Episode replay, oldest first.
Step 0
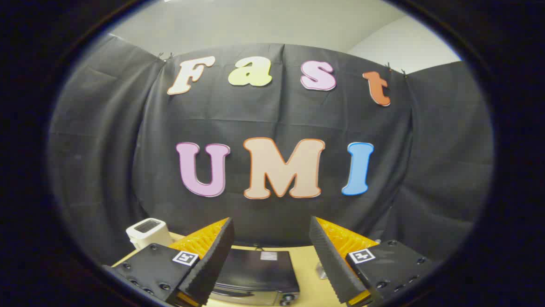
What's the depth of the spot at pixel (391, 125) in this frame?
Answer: 66.9 cm, roughly.
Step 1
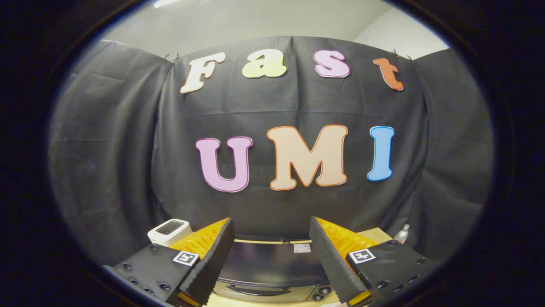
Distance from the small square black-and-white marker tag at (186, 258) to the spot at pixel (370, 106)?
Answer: Roughly 82.7 cm in a straight line.
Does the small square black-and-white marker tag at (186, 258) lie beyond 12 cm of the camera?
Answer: Nope.
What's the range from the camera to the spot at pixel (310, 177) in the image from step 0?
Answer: 65.4 cm from the camera.
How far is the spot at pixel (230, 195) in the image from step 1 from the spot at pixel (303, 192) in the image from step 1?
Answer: Somewhere around 34.1 cm.
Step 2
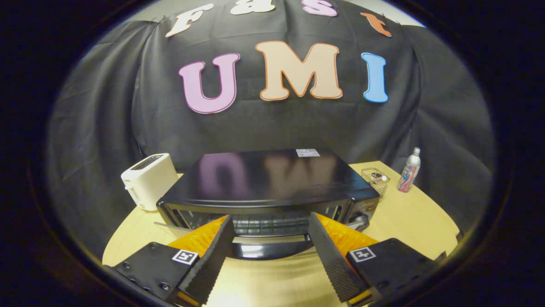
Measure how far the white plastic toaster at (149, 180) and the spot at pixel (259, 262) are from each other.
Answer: 41.0 cm or so.
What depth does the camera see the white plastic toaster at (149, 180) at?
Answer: Close to 35.4 cm.
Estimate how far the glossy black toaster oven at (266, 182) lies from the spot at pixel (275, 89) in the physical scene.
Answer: I'd say 47.5 cm.
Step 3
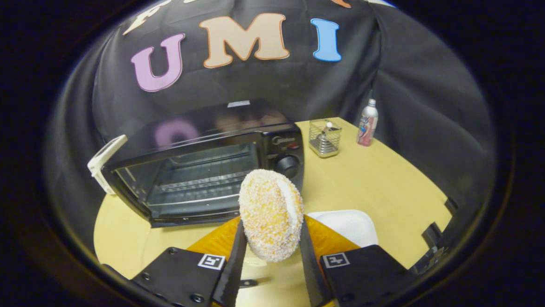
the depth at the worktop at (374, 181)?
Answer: I'd say 32.5 cm.
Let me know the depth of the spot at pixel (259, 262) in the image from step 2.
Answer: The depth is 23.3 cm.
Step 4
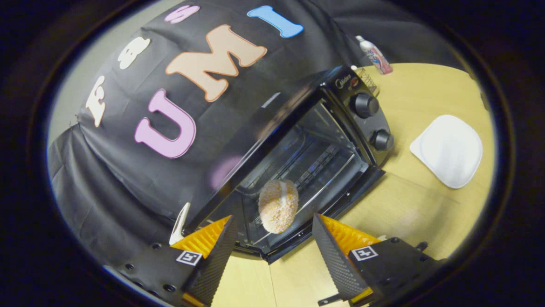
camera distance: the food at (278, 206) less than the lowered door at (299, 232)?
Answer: Yep.
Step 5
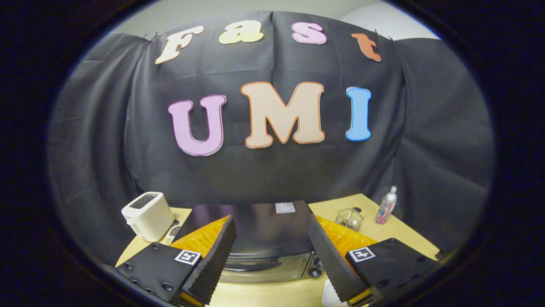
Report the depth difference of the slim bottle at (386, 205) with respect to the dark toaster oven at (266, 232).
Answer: The slim bottle at (386, 205) is 15.8 cm farther back.
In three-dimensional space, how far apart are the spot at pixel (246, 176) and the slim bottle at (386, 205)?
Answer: Estimated: 60.3 cm.
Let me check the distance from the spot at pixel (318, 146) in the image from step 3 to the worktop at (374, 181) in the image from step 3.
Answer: Somewhere around 20.1 cm.
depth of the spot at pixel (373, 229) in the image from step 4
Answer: Roughly 16.2 cm from the viewpoint.
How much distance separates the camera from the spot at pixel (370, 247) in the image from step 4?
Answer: The camera is 6.0 cm from the spot at pixel (370, 247) in the image from step 4.
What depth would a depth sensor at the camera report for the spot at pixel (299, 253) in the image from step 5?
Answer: The depth is 20.2 cm.
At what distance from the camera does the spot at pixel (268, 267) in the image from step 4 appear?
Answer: I'd say 22.3 cm.
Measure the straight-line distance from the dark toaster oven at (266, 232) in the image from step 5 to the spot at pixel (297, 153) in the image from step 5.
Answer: About 44.7 cm.
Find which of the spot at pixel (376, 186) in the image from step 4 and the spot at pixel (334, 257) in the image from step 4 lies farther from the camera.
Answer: The spot at pixel (376, 186) in the image from step 4 is deeper.
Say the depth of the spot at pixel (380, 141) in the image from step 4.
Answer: I'd estimate 17.6 cm.
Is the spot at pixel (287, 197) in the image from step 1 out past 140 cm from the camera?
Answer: Nope.
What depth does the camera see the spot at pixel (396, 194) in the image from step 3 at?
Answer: 27.2 cm, roughly.
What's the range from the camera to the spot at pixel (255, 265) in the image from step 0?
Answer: Estimated at 32.1 cm.
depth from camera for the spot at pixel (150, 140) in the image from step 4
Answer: 53.4 cm from the camera.
